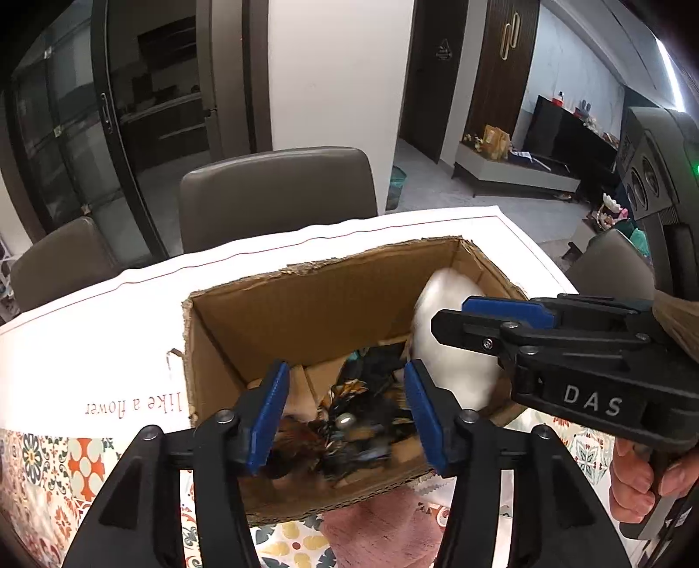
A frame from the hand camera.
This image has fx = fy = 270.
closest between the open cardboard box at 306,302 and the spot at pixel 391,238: The open cardboard box at 306,302.
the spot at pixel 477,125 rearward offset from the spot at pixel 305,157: 55.6 inches.
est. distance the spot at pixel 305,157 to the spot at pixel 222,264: 9.3 inches.
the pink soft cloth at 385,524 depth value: 6.4 inches.
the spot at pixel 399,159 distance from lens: 96.3 inches.
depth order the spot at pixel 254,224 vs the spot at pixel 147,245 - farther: The spot at pixel 147,245.
